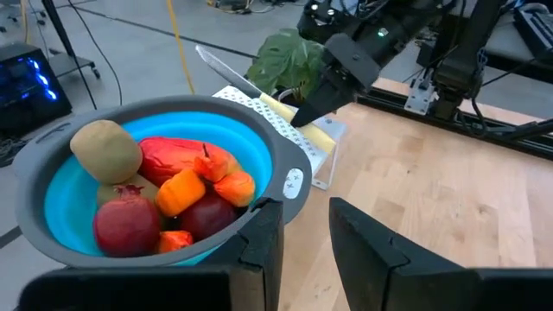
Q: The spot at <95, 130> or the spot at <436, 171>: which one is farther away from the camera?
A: The spot at <436, 171>
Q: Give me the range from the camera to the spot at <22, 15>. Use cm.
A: 306.0cm
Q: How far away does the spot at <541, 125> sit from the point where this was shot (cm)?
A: 55.9cm
